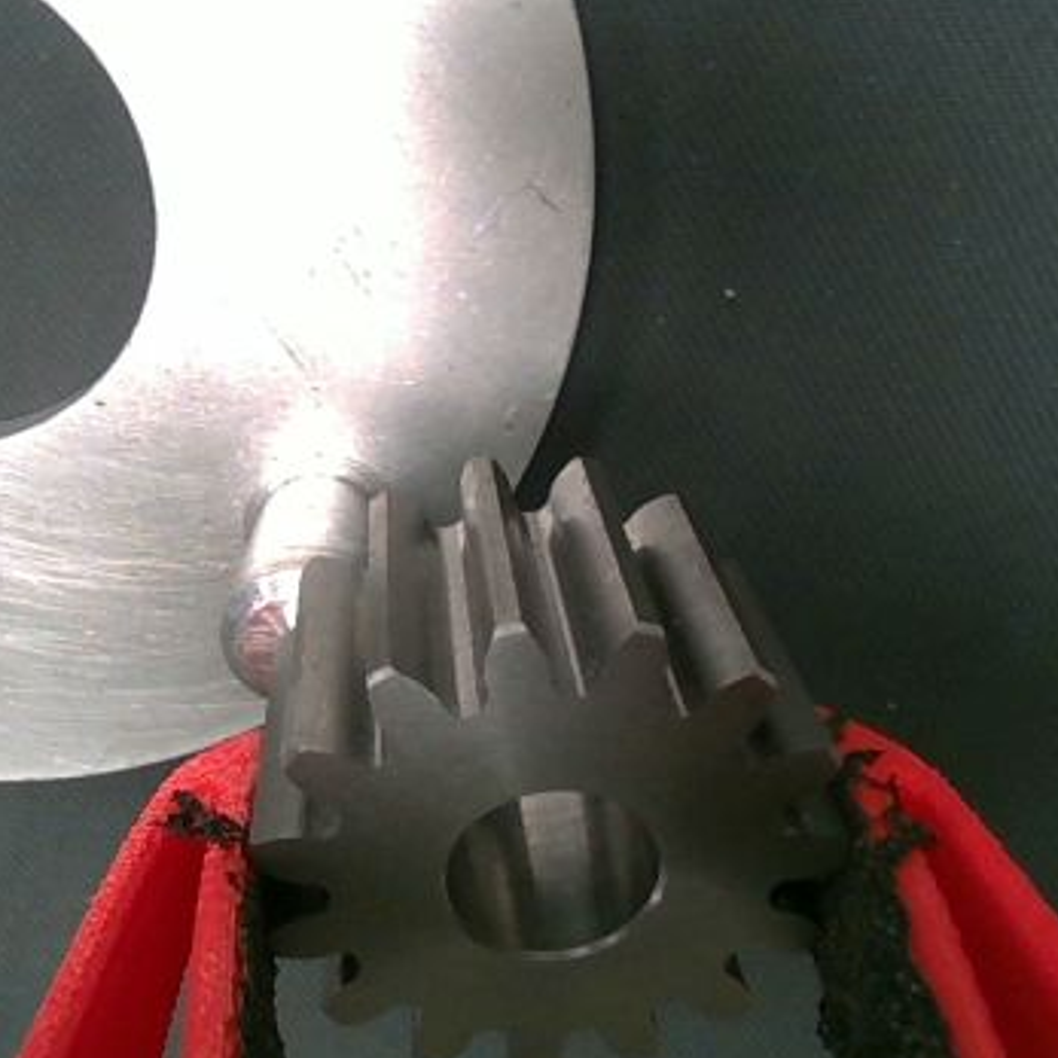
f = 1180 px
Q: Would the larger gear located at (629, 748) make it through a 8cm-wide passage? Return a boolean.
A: True
